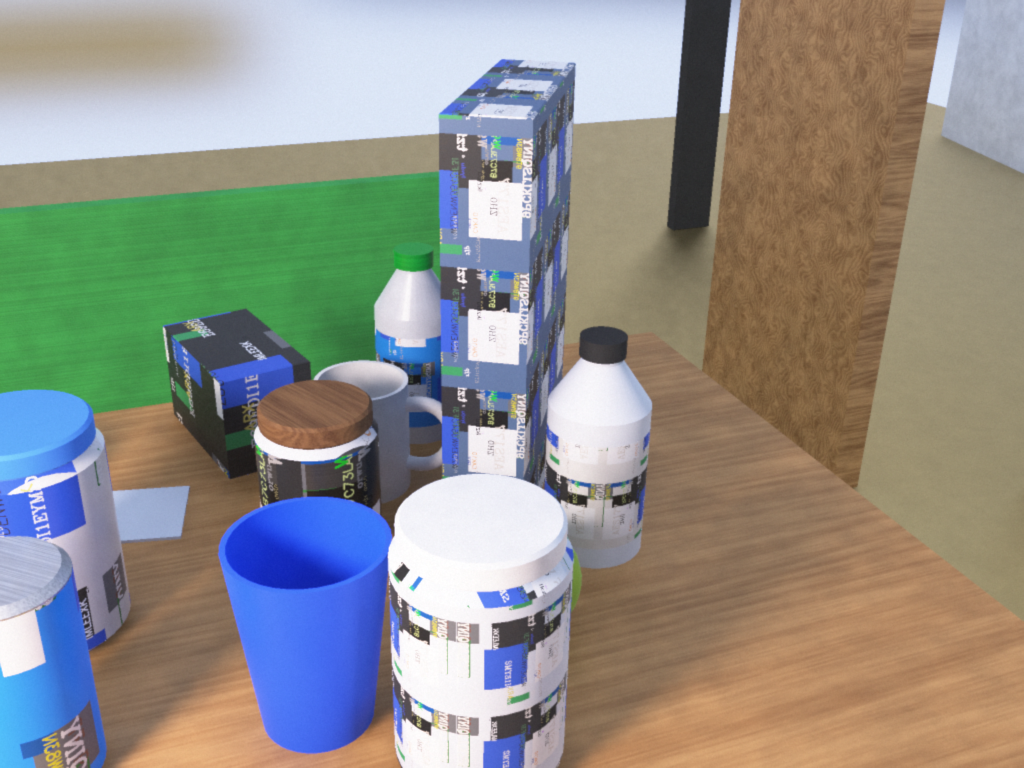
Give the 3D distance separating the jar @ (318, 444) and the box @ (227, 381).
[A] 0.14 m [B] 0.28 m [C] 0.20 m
A
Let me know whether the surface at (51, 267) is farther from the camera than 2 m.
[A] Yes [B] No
B
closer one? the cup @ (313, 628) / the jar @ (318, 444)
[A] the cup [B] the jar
A
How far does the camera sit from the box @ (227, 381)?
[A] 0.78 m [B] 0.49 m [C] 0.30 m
A
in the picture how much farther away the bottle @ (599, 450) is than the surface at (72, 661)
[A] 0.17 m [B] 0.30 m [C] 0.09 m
A
